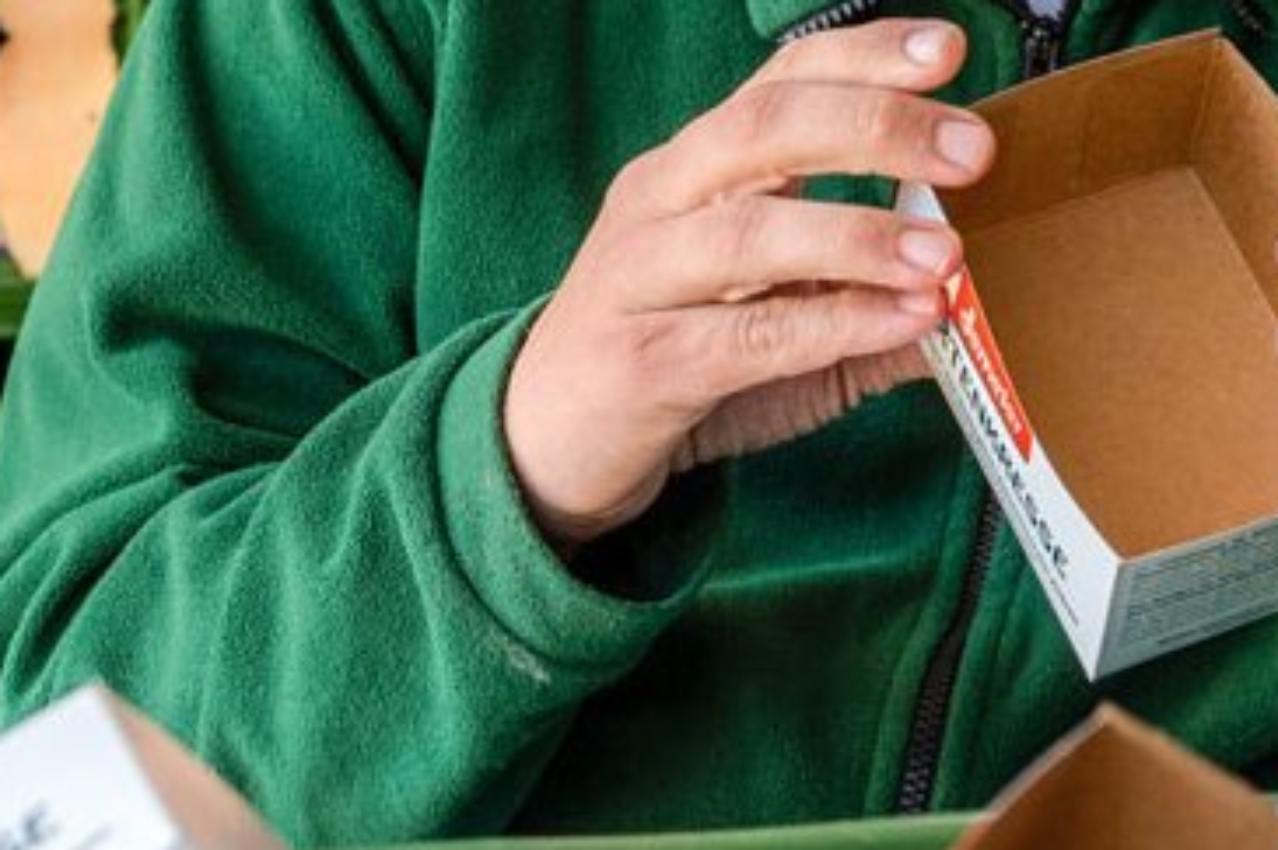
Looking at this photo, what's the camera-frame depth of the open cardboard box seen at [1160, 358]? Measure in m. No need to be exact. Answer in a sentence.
The open cardboard box seen at [1160, 358] appears at a camera distance of 1.3 metres.
